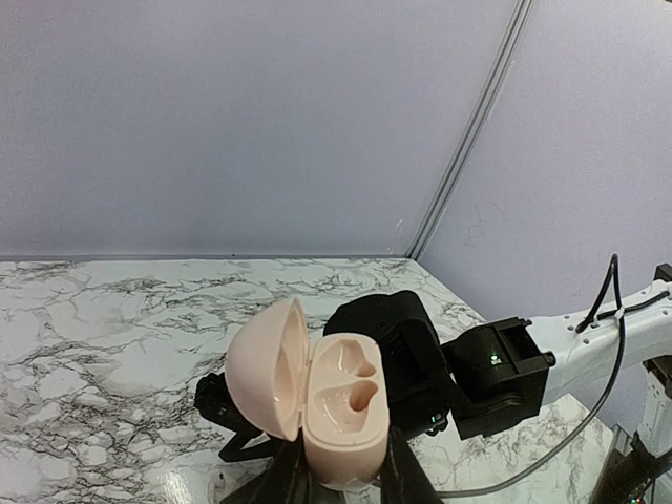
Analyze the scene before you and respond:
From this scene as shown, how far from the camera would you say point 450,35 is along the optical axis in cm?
67.2

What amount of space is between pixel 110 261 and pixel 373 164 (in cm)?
56.2

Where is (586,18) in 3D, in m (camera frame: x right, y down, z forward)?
(0.610, -0.600, 0.597)

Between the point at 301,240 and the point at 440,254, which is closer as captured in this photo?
the point at 301,240

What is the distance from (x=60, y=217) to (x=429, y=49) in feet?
2.57

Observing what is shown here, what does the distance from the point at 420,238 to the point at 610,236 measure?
0.53 m

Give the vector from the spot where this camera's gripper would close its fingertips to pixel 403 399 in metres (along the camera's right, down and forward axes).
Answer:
(0.043, 0.048, 0.145)

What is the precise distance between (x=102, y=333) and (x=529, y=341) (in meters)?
0.47

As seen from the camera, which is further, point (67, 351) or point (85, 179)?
point (85, 179)

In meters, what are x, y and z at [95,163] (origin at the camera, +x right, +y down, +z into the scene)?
(-0.376, -0.145, 0.436)

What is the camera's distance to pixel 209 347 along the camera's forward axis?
434mm

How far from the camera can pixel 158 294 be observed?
47.7 cm

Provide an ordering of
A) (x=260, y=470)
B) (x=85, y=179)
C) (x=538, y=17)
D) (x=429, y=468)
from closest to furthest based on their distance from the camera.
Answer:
(x=260, y=470) < (x=429, y=468) < (x=85, y=179) < (x=538, y=17)

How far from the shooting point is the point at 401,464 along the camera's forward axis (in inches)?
2.82

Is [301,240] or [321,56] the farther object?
[301,240]

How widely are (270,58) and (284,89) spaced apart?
0.06 meters

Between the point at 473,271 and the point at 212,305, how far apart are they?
669mm

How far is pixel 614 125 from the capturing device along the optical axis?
59.4cm

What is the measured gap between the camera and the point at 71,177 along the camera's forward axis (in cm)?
42.2

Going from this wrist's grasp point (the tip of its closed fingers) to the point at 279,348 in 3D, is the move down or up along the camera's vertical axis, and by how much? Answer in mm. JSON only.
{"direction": "up", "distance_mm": 31}

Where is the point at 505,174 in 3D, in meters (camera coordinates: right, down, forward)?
(0.416, -0.214, 0.822)

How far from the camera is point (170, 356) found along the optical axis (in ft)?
1.28

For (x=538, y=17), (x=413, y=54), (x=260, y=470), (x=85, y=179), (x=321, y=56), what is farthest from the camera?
(x=538, y=17)

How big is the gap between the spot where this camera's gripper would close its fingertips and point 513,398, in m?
0.18

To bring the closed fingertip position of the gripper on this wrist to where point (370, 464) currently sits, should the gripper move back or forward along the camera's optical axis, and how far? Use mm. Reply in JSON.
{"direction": "back", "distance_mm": 18}

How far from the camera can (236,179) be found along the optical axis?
59.9cm

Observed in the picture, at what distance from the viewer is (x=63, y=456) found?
8.79 inches
